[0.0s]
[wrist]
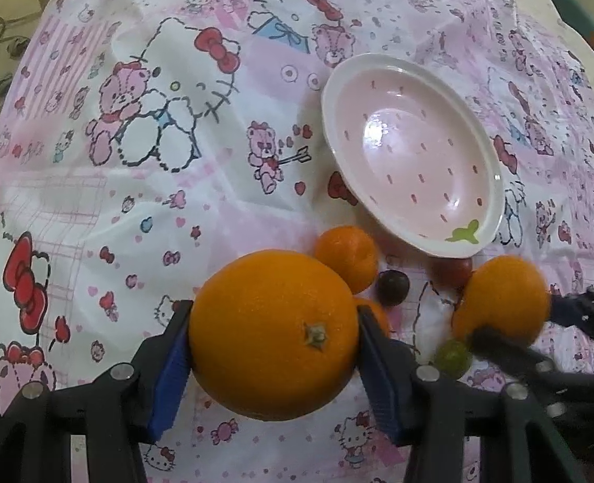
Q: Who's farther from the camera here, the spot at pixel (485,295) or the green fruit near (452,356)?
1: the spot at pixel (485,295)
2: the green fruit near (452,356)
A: 2: the green fruit near (452,356)
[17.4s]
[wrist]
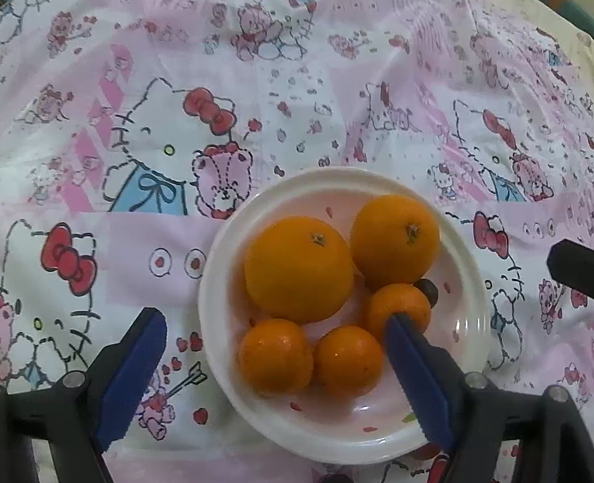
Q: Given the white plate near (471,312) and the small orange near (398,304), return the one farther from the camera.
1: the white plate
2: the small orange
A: 1: the white plate
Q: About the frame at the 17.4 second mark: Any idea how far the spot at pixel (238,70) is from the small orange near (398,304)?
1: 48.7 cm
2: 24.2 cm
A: 2: 24.2 cm
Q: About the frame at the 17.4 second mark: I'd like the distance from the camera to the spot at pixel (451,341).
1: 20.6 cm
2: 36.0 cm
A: 1: 20.6 cm
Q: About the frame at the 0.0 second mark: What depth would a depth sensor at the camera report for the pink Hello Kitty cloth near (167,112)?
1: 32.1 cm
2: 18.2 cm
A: 2: 18.2 cm
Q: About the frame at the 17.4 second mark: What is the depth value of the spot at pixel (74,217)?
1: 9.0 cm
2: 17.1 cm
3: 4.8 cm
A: 2: 17.1 cm
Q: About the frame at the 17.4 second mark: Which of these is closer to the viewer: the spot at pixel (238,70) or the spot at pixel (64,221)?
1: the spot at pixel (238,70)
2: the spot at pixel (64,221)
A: 2: the spot at pixel (64,221)
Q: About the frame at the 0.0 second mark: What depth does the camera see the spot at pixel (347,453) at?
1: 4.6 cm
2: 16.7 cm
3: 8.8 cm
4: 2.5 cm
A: 2: 16.7 cm
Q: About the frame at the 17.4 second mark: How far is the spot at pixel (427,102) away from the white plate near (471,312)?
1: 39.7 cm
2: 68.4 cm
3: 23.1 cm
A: 3: 23.1 cm
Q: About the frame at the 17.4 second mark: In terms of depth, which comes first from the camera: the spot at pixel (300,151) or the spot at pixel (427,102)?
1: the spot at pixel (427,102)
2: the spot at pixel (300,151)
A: 2: the spot at pixel (300,151)
